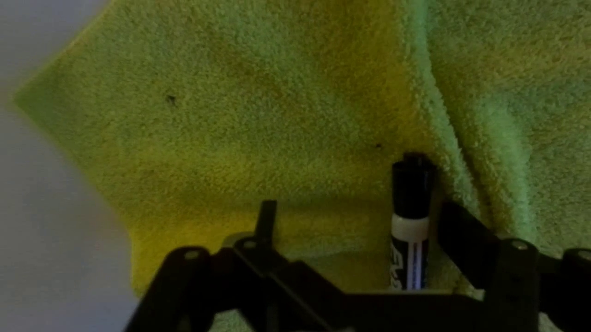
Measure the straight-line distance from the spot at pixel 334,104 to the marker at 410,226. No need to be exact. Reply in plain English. Best guess: 3 inches.
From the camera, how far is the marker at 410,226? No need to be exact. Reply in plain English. 6 inches from the camera.
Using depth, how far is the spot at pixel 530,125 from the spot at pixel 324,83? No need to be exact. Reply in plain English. Just about 4 inches.
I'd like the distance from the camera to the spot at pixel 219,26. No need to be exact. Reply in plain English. About 6 inches from the camera.
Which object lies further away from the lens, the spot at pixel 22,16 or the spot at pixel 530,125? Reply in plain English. the spot at pixel 22,16
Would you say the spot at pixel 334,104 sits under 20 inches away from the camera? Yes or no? Yes
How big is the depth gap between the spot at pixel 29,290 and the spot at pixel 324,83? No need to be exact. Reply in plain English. Around 3 inches, I think.
